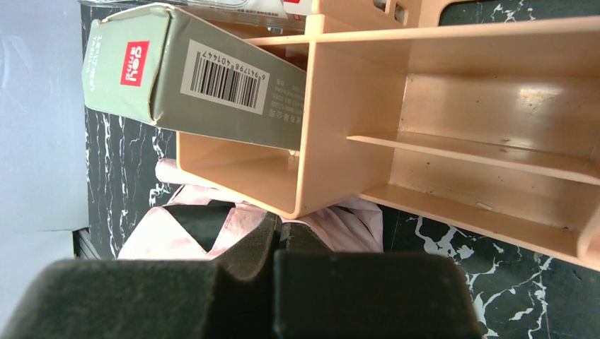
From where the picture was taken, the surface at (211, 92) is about 0.09 m away.
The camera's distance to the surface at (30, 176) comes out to 0.54 m.
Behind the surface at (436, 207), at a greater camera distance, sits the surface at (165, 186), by 0.23 m.
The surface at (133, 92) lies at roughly 0.09 m from the camera.
